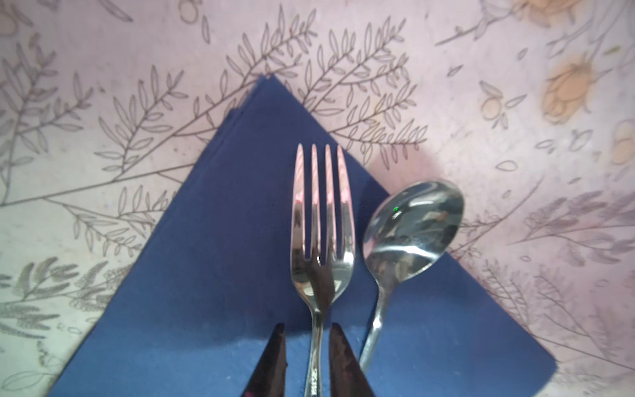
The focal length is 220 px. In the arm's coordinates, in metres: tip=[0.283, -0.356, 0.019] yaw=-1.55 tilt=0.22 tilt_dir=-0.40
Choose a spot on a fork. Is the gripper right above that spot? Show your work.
Fork: at (322, 281)
Spot straight below the gripper: (306, 337)
Offset right in the image ≈ 0.007 m
Offset up in the image ≈ 0.027 m
Image right, in the arm's axes = (cos(yaw), sin(yaw)) = (cos(-1.55), sin(-1.55)) = (0.021, -1.000)
Image up, in the arm's axes = (-sin(yaw), cos(yaw)) = (1.000, 0.021)
Move = offset right * image right + offset up * image up = 0.007 * (0.021, -1.000) + 0.027 * (1.000, 0.021) = (0.027, -0.006) m
Target = tip + move = (0.283, -0.356) + (0.027, -0.006) = (0.310, -0.362) m
Distance to move = sqrt(0.027^2 + (-0.006)^2) = 0.028 m
Lined up (within 0.02 m)? 0.028 >= 0.02, so no
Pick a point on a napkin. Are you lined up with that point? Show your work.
Napkin: at (213, 257)
Spot straight below the gripper: (306, 337)
Offset right in the image ≈ -0.036 m
Offset up in the image ≈ 0.033 m
Image right, in the arm's axes = (cos(yaw), sin(yaw)) = (cos(-1.55), sin(-1.55)) = (0.021, -1.000)
Image up, in the arm's axes = (-sin(yaw), cos(yaw)) = (1.000, 0.021)
Move = offset right * image right + offset up * image up = -0.036 * (0.021, -1.000) + 0.033 * (1.000, 0.021) = (0.032, 0.037) m
Target = tip + move = (0.283, -0.356) + (0.032, 0.037) = (0.315, -0.319) m
Distance to move = sqrt(0.032^2 + 0.037^2) = 0.049 m
Lined up (within 0.02 m)? 0.049 >= 0.02, so no
